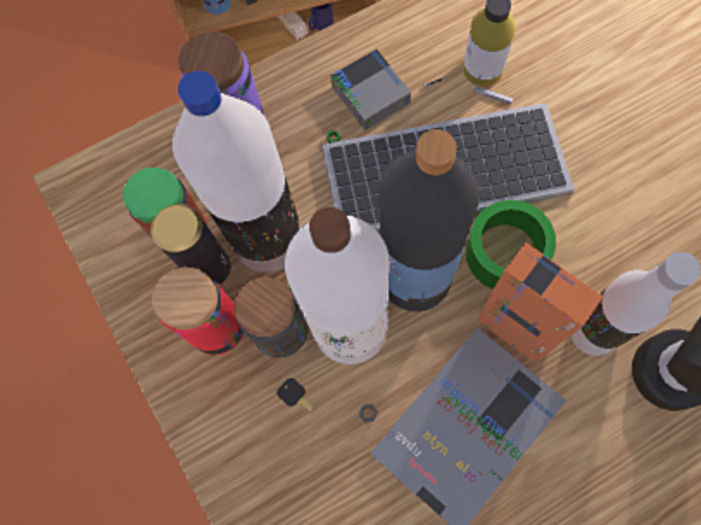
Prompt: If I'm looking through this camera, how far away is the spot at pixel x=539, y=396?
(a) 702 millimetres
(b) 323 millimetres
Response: (a) 702 millimetres

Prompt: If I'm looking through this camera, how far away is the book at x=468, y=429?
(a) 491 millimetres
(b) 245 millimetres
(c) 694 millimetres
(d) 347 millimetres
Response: (c) 694 millimetres

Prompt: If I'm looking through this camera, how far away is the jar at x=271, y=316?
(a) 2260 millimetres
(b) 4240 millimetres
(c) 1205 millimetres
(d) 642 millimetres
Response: (d) 642 millimetres

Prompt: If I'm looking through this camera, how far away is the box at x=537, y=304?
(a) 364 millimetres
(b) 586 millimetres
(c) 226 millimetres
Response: (b) 586 millimetres

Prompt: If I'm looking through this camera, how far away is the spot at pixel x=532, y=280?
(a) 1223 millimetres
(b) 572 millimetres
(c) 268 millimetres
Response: (b) 572 millimetres

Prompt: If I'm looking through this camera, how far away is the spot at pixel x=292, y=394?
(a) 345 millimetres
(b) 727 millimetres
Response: (b) 727 millimetres

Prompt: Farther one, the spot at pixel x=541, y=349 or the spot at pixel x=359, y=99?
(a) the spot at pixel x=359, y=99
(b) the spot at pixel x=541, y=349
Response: (a) the spot at pixel x=359, y=99

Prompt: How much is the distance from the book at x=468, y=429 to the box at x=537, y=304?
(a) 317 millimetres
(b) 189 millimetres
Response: (b) 189 millimetres

